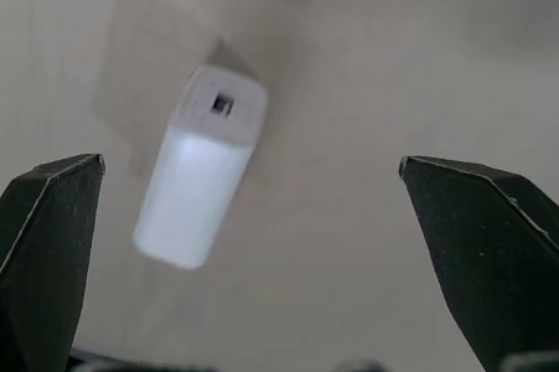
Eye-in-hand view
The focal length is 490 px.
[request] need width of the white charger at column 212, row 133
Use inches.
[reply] 0.9
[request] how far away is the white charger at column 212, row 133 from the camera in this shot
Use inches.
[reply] 5.0
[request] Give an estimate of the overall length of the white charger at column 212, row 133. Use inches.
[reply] 2.4
